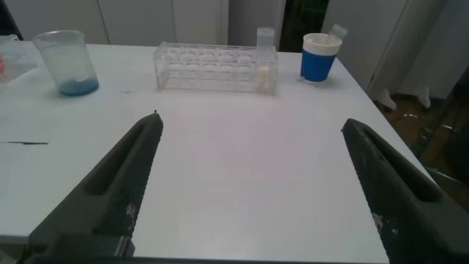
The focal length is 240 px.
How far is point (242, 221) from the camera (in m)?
0.27
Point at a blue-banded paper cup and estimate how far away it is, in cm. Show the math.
Pixel: (319, 52)
Edge pixels: (319, 81), (323, 34)
Span in pixels = √((323 - 319)² + (81 - 34)²) = 47 px
Physical span ≈ 10.1 cm
Depth = focal length · physical span / span in pixels = 240 · 10.1 / 47 = 51.6 cm
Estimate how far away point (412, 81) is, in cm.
173.8
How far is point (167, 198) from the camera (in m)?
0.29
